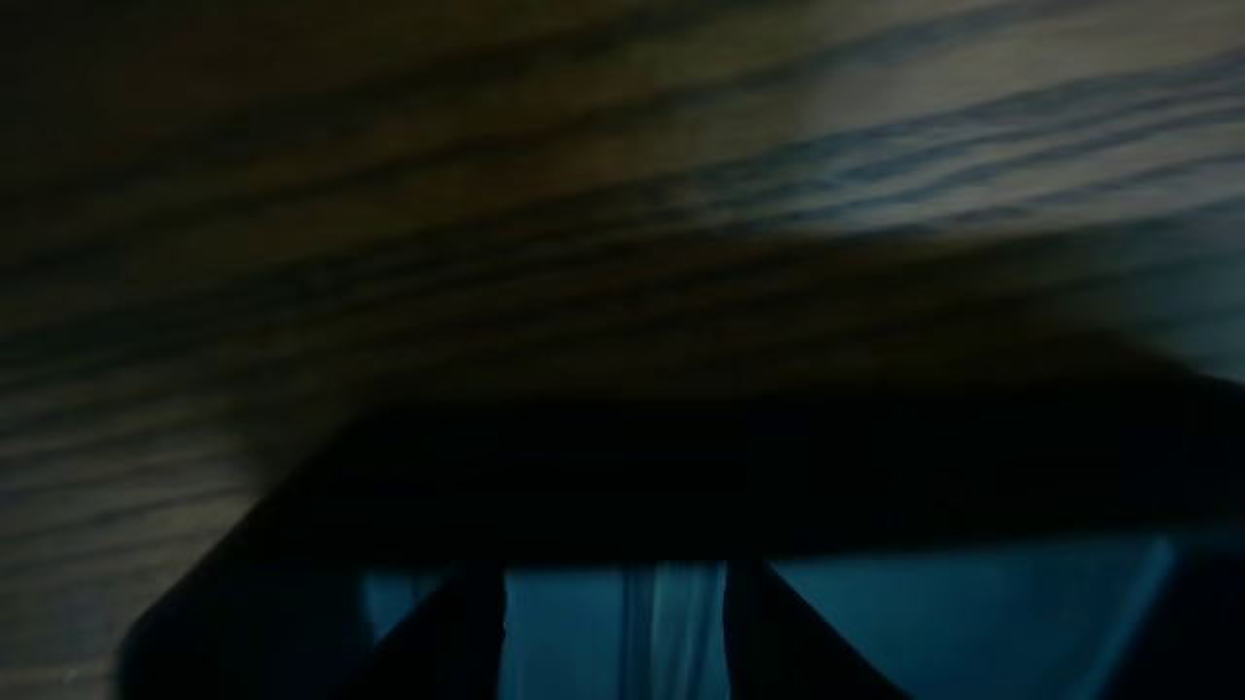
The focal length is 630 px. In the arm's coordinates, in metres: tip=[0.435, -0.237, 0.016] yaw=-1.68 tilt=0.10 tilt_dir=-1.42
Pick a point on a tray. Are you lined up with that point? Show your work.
Tray: pixel (582, 457)
Where the gripper would land: (603, 499)
Offset right in the image ≈ -0.005 m
Offset up in the image ≈ 0.019 m
Image right, in the arm's axes = (cos(yaw), sin(yaw)) = (cos(-1.68), sin(-1.68)) = (-0.109, -0.994)
Image up, in the arm's axes = (-sin(yaw), cos(yaw)) = (0.994, -0.109)
Move = offset right * image right + offset up * image up = -0.005 * (-0.109, -0.994) + 0.019 * (0.994, -0.109) = (0.019, 0.003) m
Goal = tip + move = (0.435, -0.237) + (0.019, 0.003) = (0.454, -0.234) m
Length of the move = sqrt(0.019^2 + 0.003^2) = 0.019 m
Lined up (within 0.02 m)? 0.019 < 0.02, so yes
